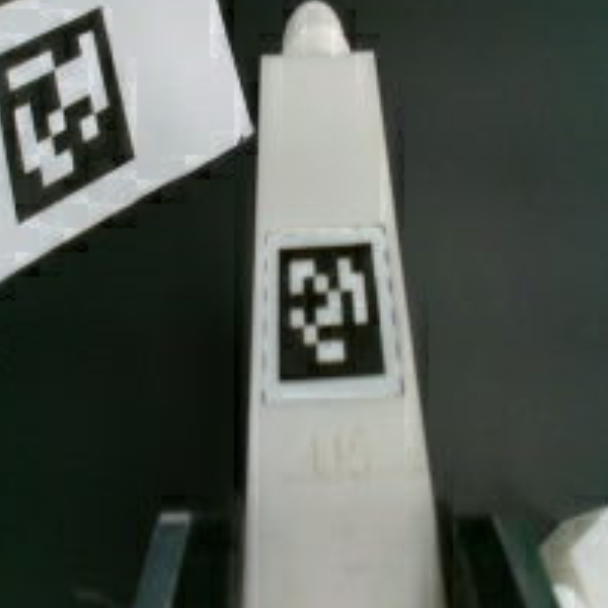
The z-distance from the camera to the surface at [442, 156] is 22.7 centimetres.
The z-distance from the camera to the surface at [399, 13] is 24.3 centimetres.
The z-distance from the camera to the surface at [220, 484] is 18.4 centimetres.
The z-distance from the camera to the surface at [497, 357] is 20.9 centimetres.
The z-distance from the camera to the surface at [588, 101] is 24.4 centimetres.
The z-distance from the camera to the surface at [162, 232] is 20.2 centimetres.
